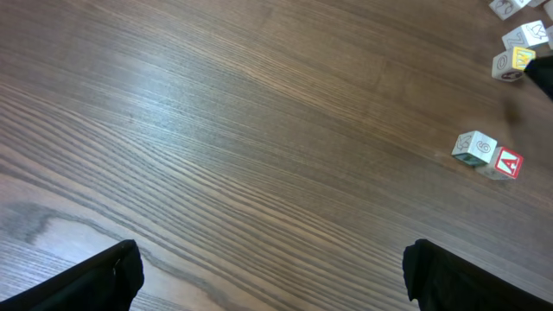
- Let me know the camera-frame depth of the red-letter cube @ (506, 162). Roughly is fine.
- 33 cm.
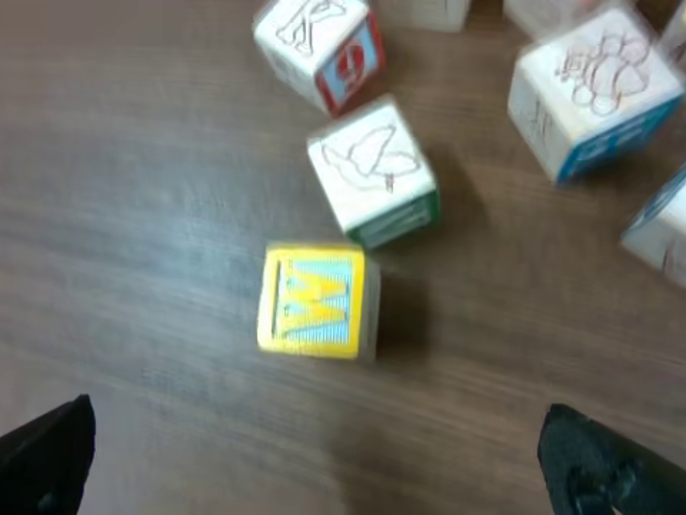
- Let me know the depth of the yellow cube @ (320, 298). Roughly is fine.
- 13 cm.
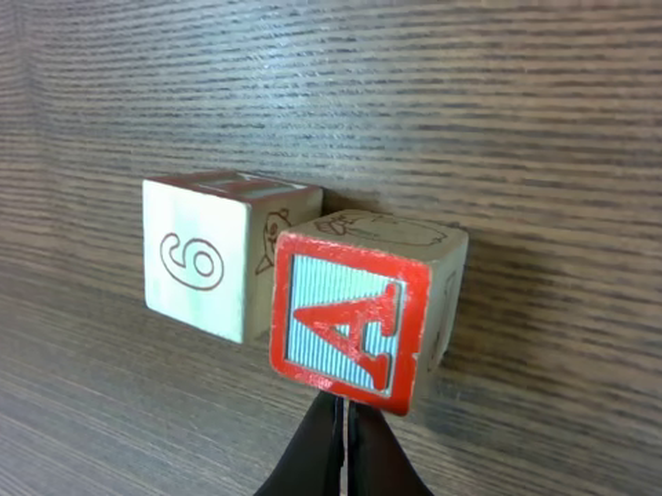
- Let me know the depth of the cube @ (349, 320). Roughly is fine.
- 8 cm.
